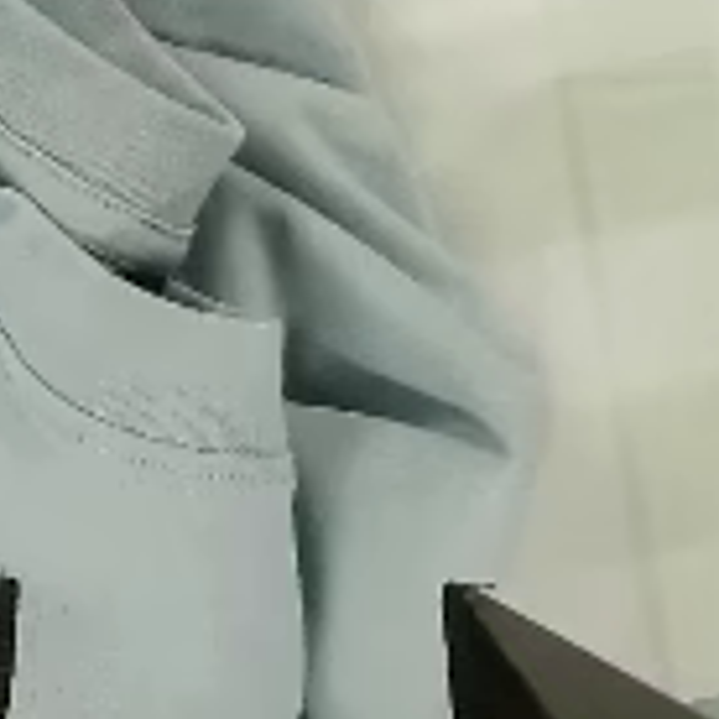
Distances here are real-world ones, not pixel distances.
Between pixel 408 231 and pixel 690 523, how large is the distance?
0.099m

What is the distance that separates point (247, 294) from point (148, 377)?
3.5 cm

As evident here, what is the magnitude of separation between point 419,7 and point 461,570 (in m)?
0.132

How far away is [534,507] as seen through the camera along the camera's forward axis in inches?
12.02

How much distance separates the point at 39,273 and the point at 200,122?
48 millimetres

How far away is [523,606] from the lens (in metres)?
0.306

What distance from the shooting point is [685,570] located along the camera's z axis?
12.28 inches

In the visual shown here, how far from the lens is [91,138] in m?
0.268

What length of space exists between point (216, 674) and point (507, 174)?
0.442ft

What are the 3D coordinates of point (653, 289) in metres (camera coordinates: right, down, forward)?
(0.070, -0.017, 0.307)

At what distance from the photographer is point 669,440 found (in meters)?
0.310

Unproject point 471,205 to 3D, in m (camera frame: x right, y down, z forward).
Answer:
(0.026, -0.036, 0.299)

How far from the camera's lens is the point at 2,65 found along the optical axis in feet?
0.871

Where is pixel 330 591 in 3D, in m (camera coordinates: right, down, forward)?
(-0.007, 0.055, 0.297)

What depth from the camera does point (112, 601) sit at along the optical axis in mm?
278

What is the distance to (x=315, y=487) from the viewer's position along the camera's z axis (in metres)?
0.296

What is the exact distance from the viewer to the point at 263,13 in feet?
0.948

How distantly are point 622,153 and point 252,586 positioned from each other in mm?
133
